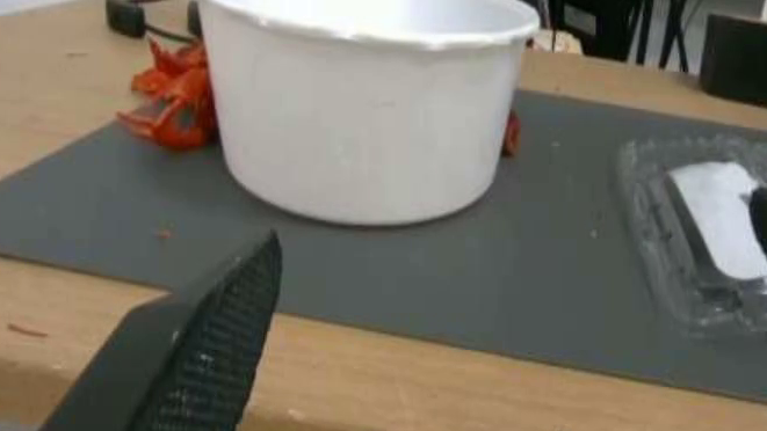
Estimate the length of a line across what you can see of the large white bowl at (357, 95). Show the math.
Physical size ~ 17.4 cm
Edge pixels: (213, 80), (507, 111)
Apparent size = sqrt((507 - 213)**2 + (111 - 80)**2) = 296 px
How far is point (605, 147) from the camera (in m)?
0.499
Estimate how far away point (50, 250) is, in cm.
27.5
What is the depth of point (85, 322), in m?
0.239
